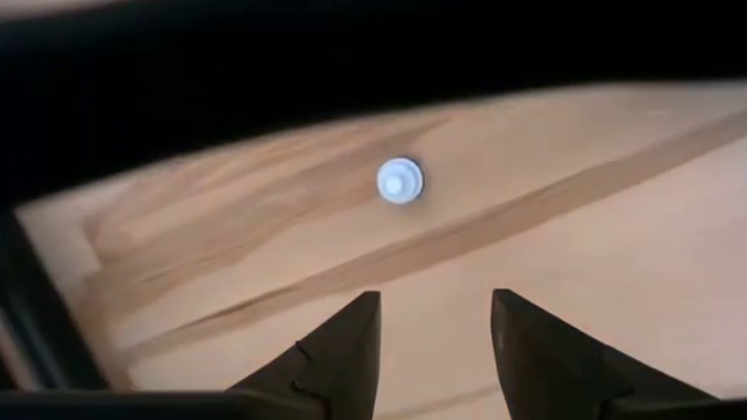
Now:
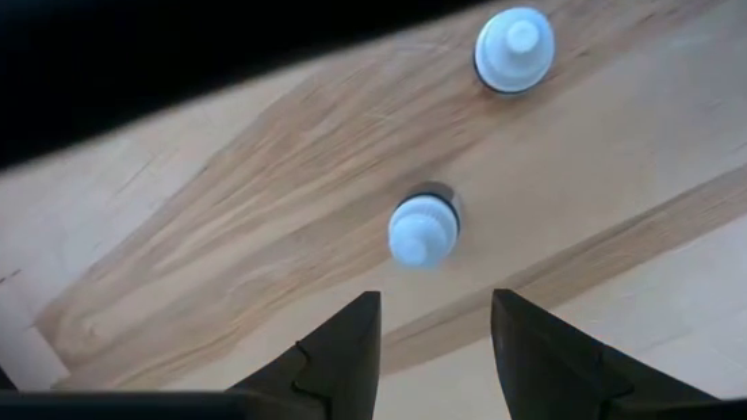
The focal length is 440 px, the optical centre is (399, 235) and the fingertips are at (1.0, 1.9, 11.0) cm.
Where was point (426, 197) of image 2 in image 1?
[404, 159]
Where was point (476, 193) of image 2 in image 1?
[438, 159]
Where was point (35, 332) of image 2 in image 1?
[80, 231]
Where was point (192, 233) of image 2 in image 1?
[225, 164]
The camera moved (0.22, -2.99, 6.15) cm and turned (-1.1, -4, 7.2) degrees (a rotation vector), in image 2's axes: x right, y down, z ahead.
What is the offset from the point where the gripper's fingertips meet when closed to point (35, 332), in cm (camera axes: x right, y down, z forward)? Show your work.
In image 1: (80, 231)
Lens distortion: small
Corrected for the turn = (80, 231) rotated by (1.1, 4, -7.2) degrees = (126, 259)
Shift in x = 126 - 35 = 91 px
Pixels from centre = 126 - 399 = -273 px
Depth = (focal length * move right - pixels from centre * move ahead) / shift = (440 * 0.22 - (-273) * 6.15) / 91 = (96.8 - (-1678.95)) / 91 = 1775.75 / 91 = 19.5 cm
Right of the camera ≈ -16.4 cm
Down from the camera ≈ 4.4 cm
From the fingertips = (right, down, depth) - fingertips = (-16.4, 4.4, 19.5) - (1.0, 1.9, 11.0) = (-17.4, 2.5, 8.5) cm
Would closing now pinch that exact spot? no
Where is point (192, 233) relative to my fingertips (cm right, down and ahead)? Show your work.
In image 1: (225, 164)
Lens distortion: small
Corrected for the turn = (225, 164) rotated by (1.1, 4, -7.2) degrees = (251, 177)
Shift in x = 251 - 192 = 59 px
Pixels from centre = 251 - 399 = -148 px
Depth = (focal length * move right - pixels from centre * move ahead) / shift = (440 * 0.22 - (-148) * 6.15) / 59 = (96.8 - (-910.2)) / 59 = 1007 / 59 = 17.1 cm
Right of the camera = (x - centre x) * depth / focal length = (192 - 399) * 17.1 / 440 = -8.0 cm
Down from the camera = (y - centre y) * depth / focal length = (233 - 235) * 17.1 / 440 = -0.1 cm
From the fingertips = (right, down, depth) - fingertips = (-8.0, -0.1, 17.1) - (1.0, 1.9, 11.0) = (-9.0, -2.0, 6.1) cm
Would closing now pinch that exact spot? no
